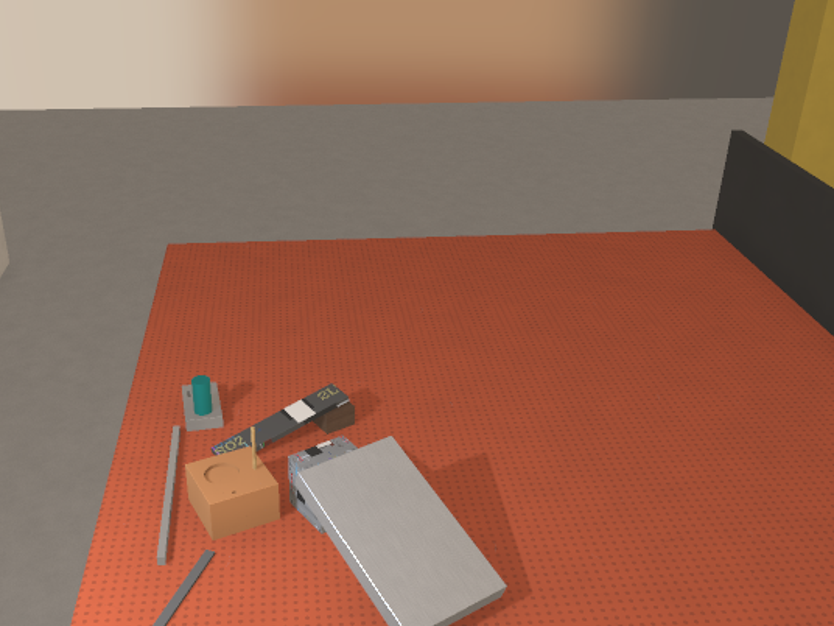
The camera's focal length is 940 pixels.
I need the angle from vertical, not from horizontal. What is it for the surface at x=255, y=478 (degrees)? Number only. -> 90
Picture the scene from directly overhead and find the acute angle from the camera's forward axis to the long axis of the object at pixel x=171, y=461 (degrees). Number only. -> 10
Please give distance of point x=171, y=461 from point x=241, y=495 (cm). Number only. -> 16
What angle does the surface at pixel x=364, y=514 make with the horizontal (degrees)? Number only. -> 19
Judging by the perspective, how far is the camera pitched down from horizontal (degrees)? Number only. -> 27
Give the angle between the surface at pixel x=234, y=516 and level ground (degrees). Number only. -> 90
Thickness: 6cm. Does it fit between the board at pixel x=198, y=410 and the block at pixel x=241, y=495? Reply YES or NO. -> YES
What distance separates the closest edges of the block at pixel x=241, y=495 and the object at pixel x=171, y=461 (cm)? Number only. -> 2
